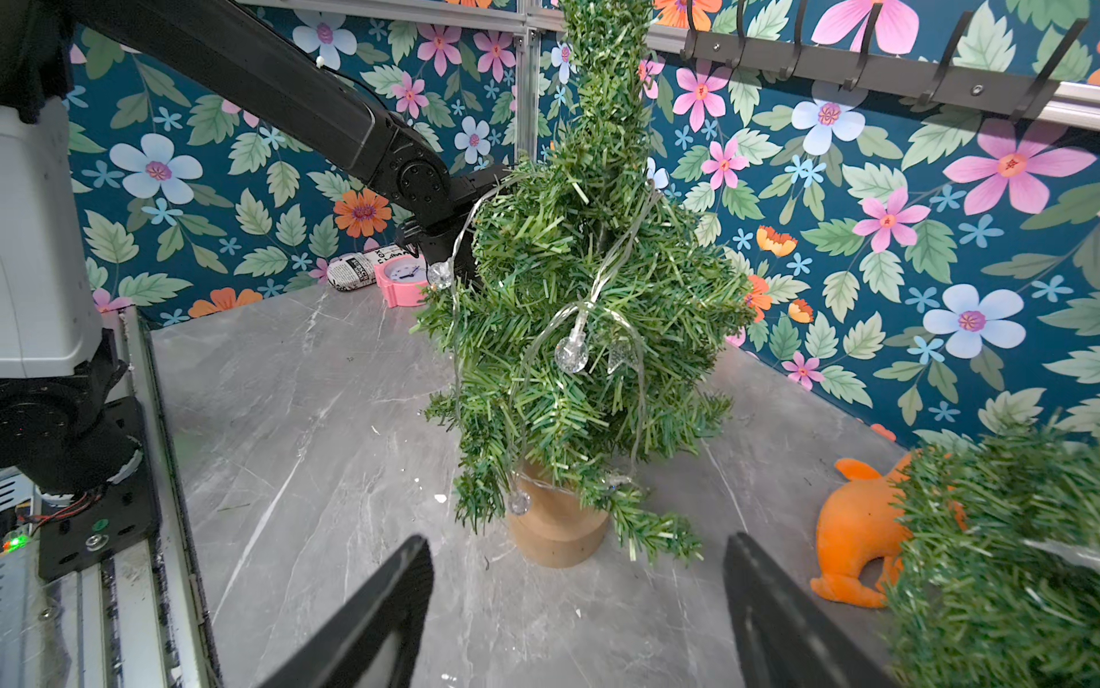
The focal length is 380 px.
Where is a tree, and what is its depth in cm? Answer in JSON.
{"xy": [563, 423], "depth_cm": 20.0}
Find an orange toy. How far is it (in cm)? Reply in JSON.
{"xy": [861, 534], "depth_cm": 38.1}
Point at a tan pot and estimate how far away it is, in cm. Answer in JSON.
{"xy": [559, 531], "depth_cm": 35.0}
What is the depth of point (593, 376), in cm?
21.1
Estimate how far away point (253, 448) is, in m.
0.45
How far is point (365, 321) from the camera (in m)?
0.65
